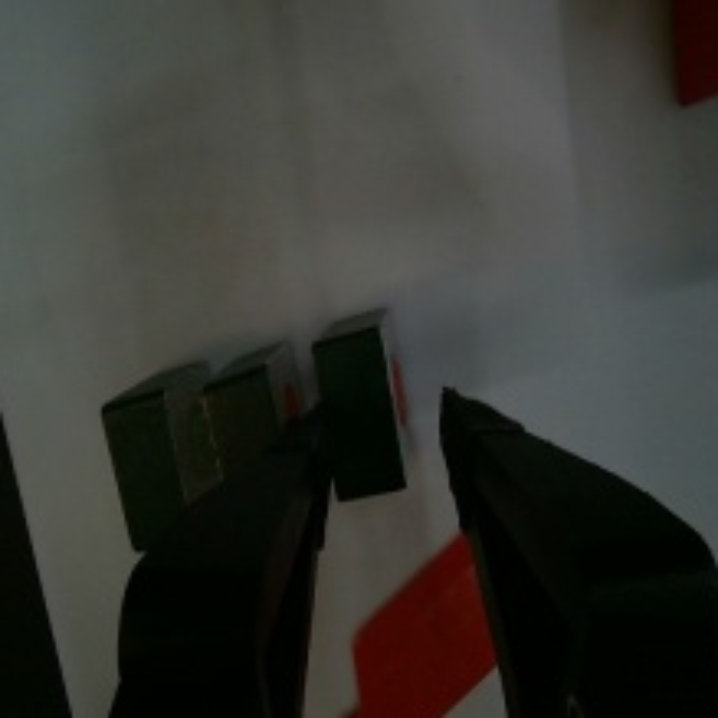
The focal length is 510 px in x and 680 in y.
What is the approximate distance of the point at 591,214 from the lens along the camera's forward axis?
0.561 ft

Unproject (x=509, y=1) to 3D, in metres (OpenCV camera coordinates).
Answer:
(0.049, -0.087, 0.164)

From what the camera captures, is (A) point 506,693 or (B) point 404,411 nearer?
(A) point 506,693

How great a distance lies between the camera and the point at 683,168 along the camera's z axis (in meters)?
0.167

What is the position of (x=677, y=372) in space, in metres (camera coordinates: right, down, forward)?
(0.110, 0.003, 0.175)

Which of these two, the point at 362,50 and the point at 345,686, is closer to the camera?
the point at 362,50

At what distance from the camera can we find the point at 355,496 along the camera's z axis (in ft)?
0.496

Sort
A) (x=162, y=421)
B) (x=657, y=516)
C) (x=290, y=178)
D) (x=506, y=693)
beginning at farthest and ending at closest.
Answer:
(x=290, y=178) → (x=162, y=421) → (x=506, y=693) → (x=657, y=516)

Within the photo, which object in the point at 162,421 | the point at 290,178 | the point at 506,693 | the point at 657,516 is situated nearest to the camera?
the point at 657,516

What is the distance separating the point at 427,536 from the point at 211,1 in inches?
6.19

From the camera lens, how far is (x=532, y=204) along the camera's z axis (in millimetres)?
172

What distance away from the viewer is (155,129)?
0.176 meters

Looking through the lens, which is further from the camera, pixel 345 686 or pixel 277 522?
pixel 345 686

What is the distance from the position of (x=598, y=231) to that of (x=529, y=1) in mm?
60

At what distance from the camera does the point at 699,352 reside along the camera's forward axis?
174 millimetres

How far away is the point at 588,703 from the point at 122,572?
0.176 metres

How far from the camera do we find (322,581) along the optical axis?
0.191 metres

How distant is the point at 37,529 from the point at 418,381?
0.150m

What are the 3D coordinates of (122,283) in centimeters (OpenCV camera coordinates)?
(-8.4, -2.0, 18.3)

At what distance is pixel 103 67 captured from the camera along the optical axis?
17.5cm

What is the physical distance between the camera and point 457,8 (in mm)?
166

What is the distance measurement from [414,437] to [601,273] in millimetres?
77

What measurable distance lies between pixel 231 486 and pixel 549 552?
56mm
